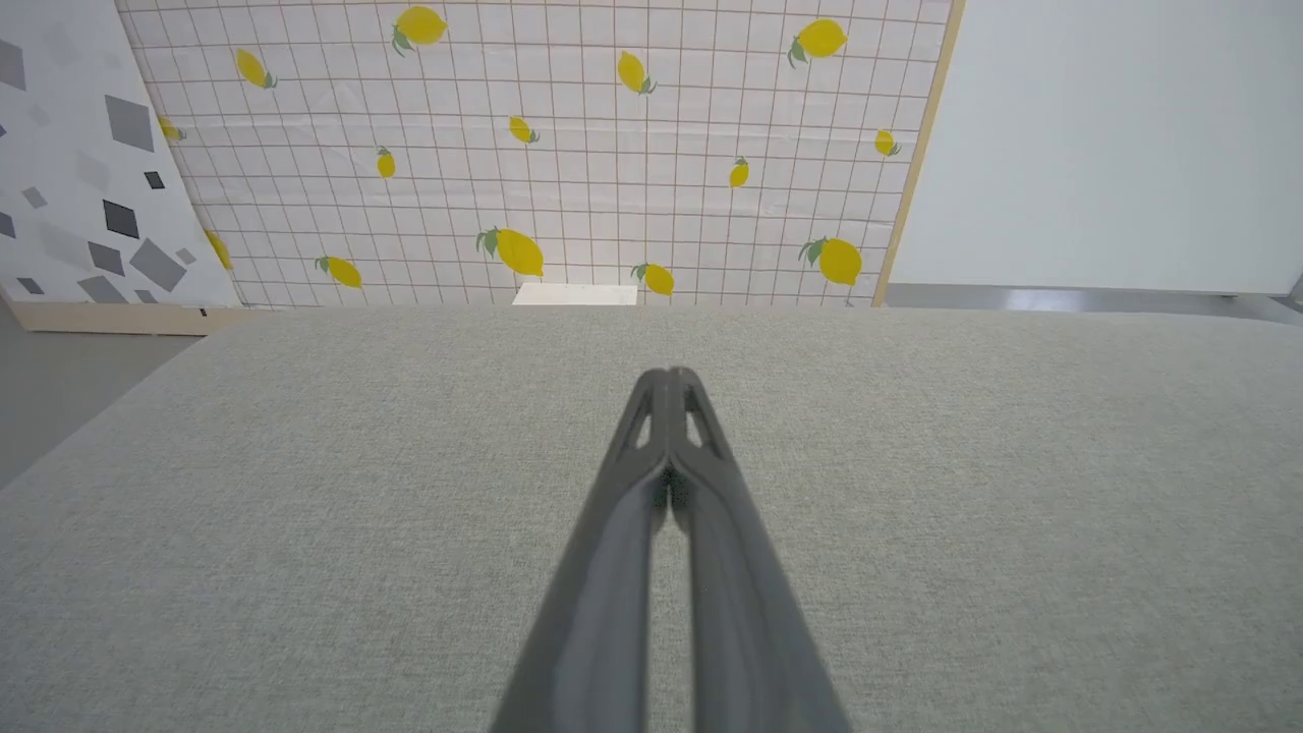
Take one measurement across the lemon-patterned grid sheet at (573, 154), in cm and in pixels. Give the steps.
True span ≈ 122.6 cm
Endpoints: (175, 154), (912, 154)
Span in the image = 912 - 175 = 737 px
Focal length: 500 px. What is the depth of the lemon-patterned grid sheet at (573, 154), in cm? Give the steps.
Distance = focal length · true span / span in the image = 500 · 122.6 / 737 = 83.2 cm
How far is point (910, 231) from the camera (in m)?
1.04
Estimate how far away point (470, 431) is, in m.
0.27
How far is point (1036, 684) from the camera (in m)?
0.17
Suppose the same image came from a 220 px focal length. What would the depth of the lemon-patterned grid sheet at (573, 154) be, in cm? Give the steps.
Distance = focal length · true span / span in the image = 220 · 122.6 / 737 = 36.6 cm
